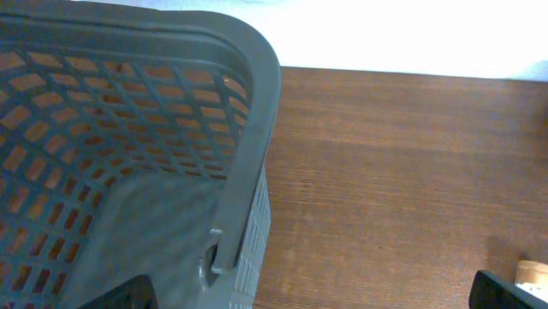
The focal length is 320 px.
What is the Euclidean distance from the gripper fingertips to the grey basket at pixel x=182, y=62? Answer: 22.0 centimeters
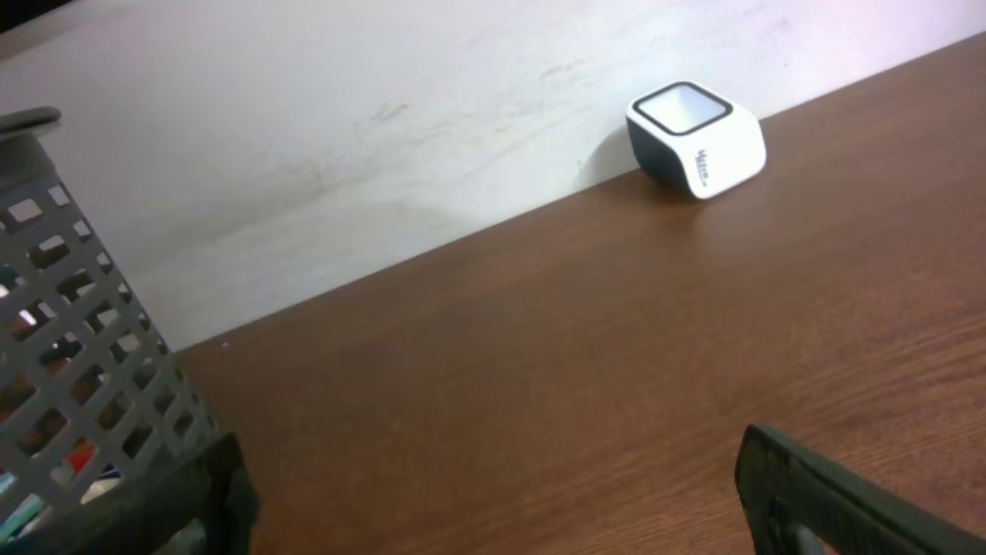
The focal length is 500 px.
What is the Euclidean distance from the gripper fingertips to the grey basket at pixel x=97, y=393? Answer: 29.1 centimeters
